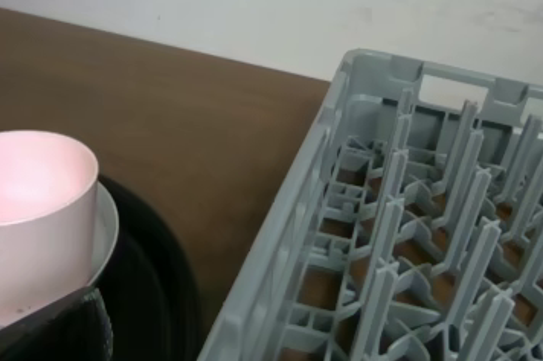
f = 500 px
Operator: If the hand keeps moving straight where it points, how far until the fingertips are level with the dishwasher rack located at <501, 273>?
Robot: Close to 210 mm.
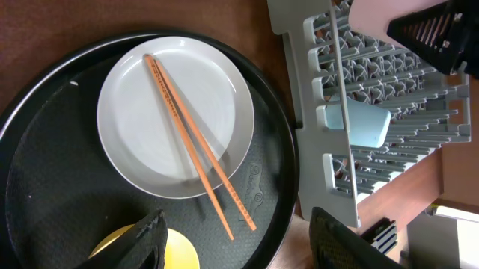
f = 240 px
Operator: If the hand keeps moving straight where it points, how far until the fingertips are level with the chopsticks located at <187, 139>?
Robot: Close to 187 mm.
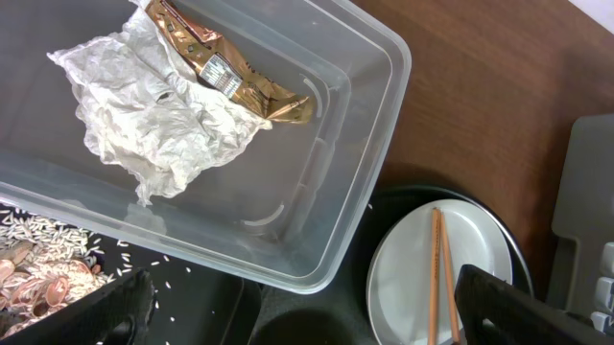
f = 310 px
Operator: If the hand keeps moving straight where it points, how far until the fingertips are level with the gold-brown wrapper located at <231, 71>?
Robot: Close to 189 mm.
